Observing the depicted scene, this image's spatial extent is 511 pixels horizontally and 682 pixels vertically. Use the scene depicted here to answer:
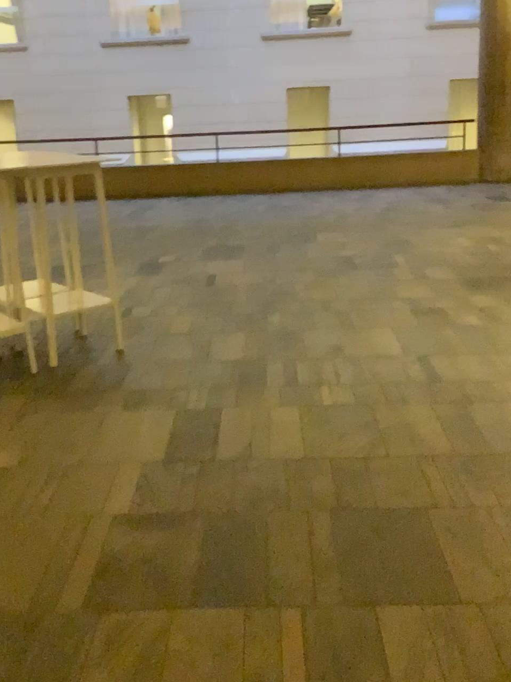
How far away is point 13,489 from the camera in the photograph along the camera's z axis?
3467mm

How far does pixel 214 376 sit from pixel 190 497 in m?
1.40

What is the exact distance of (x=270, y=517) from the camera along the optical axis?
3.19 m

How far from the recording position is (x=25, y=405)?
438cm

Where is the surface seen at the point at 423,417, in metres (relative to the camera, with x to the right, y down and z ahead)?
(0.78, 0.35, 4.06)

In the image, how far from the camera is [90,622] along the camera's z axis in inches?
103

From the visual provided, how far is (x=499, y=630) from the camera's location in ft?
8.25

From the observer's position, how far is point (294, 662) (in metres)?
2.41

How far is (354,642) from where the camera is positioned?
8.15 ft

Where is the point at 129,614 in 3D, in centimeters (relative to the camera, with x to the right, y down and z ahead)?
(-38, 83, 265)

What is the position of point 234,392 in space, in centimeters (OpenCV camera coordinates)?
(-11, 27, 446)

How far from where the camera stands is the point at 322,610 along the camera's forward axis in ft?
8.65

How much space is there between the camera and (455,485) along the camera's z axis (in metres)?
3.38
